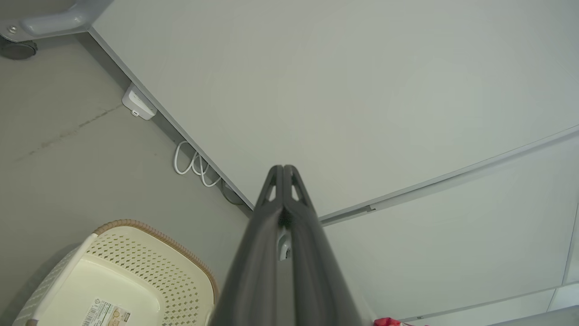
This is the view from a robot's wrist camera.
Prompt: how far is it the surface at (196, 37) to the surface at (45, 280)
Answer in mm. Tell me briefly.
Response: Between the surface at (196, 37) and the surface at (45, 280), the distance is 565 mm.

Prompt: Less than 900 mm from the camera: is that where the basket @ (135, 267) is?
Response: Yes.

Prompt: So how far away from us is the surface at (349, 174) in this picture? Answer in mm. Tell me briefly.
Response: From the lens, the surface at (349, 174) is about 791 mm away.

